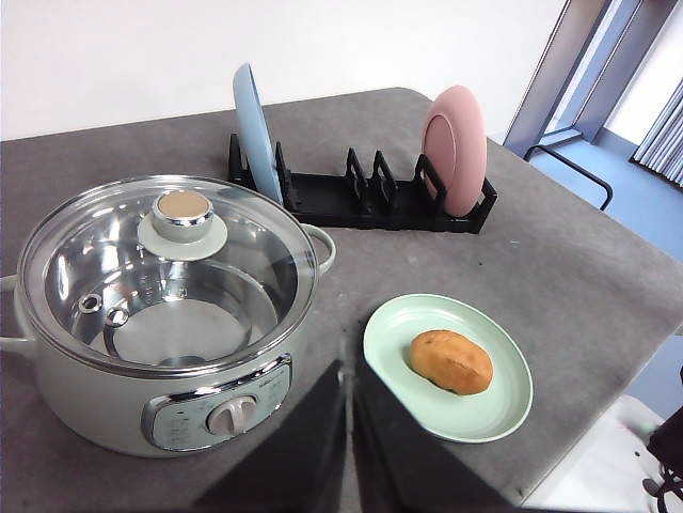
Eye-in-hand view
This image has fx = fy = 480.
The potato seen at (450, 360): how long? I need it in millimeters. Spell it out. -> ninety-seven millimetres
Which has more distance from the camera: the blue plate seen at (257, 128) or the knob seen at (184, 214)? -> the blue plate
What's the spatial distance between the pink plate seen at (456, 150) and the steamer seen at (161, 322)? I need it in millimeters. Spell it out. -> four hundred fifty-four millimetres
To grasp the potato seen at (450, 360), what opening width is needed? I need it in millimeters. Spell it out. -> sixty-four millimetres
